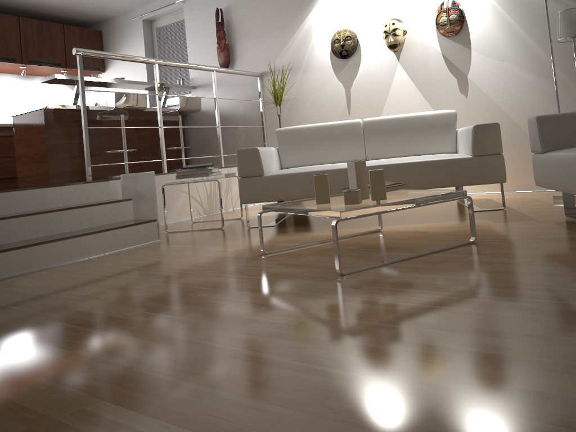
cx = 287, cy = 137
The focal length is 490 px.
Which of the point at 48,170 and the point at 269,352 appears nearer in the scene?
the point at 269,352

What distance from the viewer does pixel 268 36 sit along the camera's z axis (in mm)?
5667

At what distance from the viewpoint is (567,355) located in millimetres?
1058

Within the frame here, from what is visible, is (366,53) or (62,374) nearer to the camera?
(62,374)

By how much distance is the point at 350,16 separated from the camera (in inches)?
199

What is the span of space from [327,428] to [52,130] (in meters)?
4.78

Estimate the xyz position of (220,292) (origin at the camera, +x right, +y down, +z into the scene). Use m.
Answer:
(-0.25, 0.59, 1.86)

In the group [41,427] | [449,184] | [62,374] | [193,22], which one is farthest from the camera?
[193,22]

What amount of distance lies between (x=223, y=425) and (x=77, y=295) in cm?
136

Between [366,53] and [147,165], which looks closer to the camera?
[366,53]

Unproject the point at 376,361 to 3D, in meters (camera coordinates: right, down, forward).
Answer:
(0.20, 0.51, 1.12)

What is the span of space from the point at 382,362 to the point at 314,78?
14.3 ft

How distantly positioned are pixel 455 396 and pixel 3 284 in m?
2.26

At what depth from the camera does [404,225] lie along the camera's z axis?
9.91ft

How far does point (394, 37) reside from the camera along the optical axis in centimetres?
466

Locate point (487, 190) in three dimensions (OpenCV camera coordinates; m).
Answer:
(1.74, 0.47, 4.31)

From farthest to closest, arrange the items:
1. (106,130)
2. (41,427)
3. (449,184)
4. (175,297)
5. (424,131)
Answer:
1. (106,130)
2. (424,131)
3. (449,184)
4. (175,297)
5. (41,427)

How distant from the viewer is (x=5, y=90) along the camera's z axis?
6.86 meters

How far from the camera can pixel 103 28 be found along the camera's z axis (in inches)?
294

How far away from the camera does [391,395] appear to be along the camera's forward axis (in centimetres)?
96

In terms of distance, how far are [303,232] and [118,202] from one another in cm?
132

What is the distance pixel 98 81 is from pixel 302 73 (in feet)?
7.16

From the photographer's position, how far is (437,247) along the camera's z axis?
229 cm
